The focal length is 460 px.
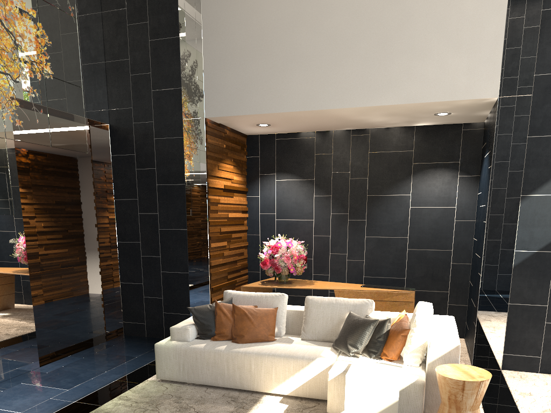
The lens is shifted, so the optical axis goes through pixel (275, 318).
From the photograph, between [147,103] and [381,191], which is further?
[381,191]

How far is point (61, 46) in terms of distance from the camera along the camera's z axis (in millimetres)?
3961

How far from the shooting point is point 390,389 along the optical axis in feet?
11.3

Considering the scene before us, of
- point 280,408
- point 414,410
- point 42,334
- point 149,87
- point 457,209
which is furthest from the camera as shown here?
point 42,334

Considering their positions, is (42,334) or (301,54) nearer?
(301,54)

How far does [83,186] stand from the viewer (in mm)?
9557

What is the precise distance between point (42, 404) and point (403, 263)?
474cm

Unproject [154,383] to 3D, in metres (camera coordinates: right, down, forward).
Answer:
(-1.21, 0.66, 4.66)

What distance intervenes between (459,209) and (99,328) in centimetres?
537

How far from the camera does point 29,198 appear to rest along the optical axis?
27.6 feet

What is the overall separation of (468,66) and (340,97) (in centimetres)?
129

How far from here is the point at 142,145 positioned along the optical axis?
5.89 m

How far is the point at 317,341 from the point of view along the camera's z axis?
15.3ft

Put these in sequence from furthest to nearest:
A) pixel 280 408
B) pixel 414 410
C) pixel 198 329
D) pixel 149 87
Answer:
1. pixel 149 87
2. pixel 198 329
3. pixel 280 408
4. pixel 414 410

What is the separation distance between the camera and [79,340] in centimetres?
630

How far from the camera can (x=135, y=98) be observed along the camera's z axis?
5.79m

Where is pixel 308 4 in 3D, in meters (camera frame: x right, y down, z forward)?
(0.35, -3.35, 4.95)

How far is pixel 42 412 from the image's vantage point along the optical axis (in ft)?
13.1

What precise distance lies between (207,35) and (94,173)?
2274mm

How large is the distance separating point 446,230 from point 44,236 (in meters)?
7.17

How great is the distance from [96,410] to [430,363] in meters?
2.86

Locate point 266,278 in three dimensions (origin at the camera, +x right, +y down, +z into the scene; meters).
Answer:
(-0.14, -0.61, 7.11)

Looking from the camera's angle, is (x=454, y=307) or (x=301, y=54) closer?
(x=301, y=54)
